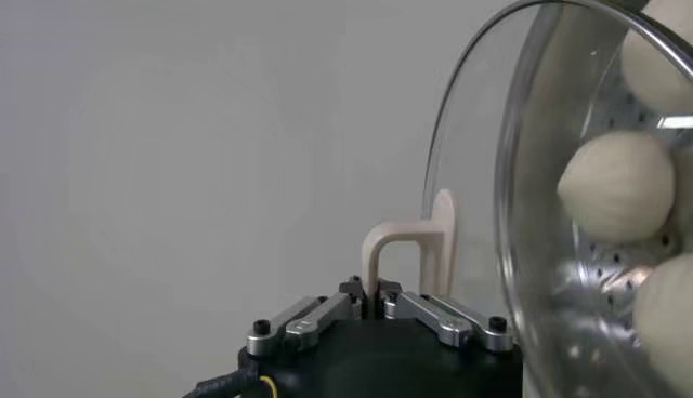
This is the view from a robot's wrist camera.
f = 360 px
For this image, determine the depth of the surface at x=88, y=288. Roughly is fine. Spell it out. fifty-five centimetres
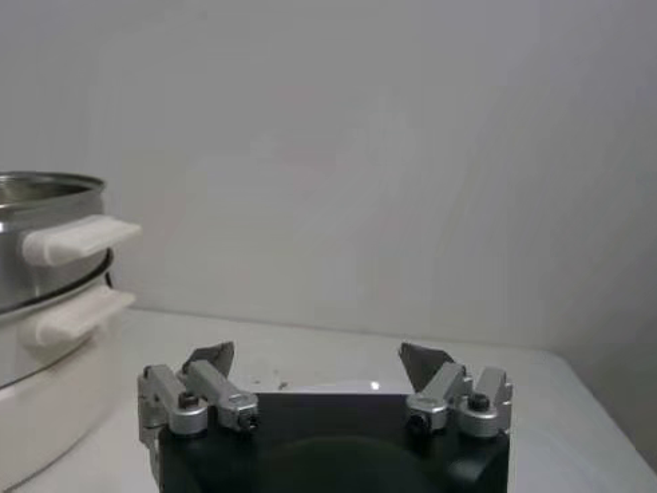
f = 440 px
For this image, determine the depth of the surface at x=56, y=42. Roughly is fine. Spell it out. fifty-nine centimetres
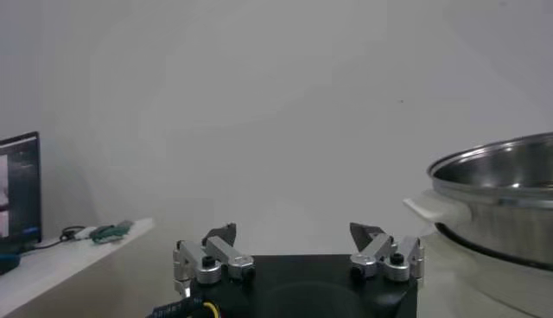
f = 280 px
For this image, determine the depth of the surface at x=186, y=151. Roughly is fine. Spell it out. seventy centimetres
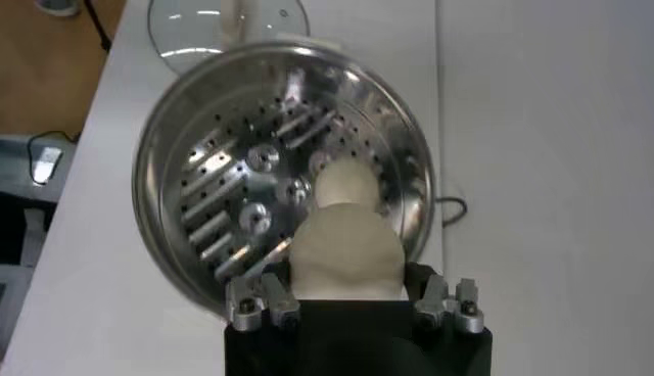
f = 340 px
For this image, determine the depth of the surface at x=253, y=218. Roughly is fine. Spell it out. thirty-eight centimetres
